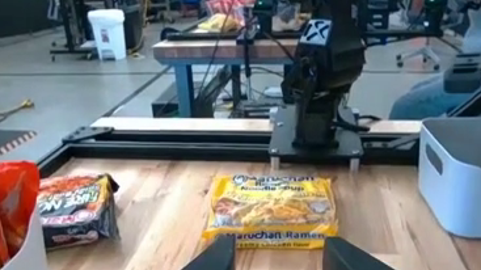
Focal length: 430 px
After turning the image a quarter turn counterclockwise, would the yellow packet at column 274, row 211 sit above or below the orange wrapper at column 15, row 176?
above
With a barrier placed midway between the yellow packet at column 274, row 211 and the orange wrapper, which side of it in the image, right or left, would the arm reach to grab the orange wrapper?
left
